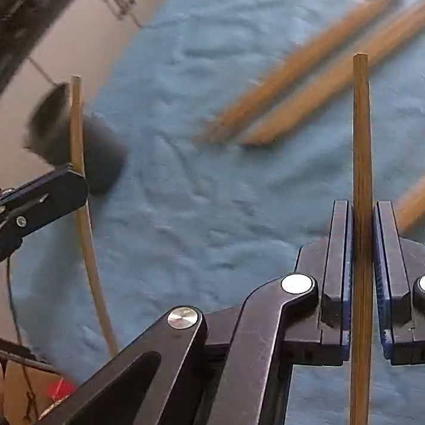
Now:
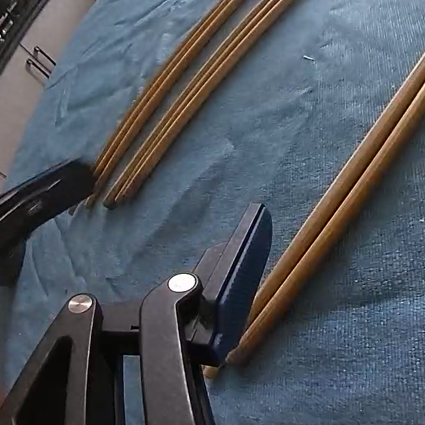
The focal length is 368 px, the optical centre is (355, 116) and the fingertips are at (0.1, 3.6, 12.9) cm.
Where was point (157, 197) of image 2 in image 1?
[295, 150]
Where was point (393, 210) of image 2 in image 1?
out of view
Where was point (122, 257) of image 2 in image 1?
[256, 187]
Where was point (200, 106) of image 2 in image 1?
[340, 90]
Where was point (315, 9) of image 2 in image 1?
out of view
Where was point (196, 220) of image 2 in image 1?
[334, 172]
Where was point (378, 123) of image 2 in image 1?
out of view
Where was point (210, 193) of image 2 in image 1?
[345, 156]
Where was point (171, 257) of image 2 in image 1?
[308, 194]
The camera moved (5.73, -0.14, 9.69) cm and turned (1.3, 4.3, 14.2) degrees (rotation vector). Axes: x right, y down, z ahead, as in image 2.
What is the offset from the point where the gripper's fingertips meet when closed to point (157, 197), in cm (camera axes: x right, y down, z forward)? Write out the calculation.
Same point in image 1: (295, 150)
Lens distortion: too large to triangulate
Depth ≈ 19.3 cm
Right of the camera ≈ -11.8 cm
Down from the camera ≈ 4.9 cm
Offset = (right, down, depth) - fingertips = (-11.8, 4.9, 19.3) - (0.1, 3.6, 12.9) = (-11.9, 1.3, 6.4) cm
Between the fingers? no
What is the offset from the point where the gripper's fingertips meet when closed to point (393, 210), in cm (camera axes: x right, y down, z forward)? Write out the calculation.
Same point in image 1: out of view, so can't triangulate
Depth ≈ 14.3 cm
Right of the camera = (x - centre x) * depth / focal length = (393 - 355) * 14.3 / 368 = 1.5 cm
Down from the camera = (y - centre y) * depth / focal length = (210 - 116) * 14.3 / 368 = 3.7 cm
Offset = (right, down, depth) - fingertips = (1.5, 3.7, 14.3) - (0.1, 3.6, 12.9) = (1.4, 0.1, 1.4) cm
Between the fingers? maybe
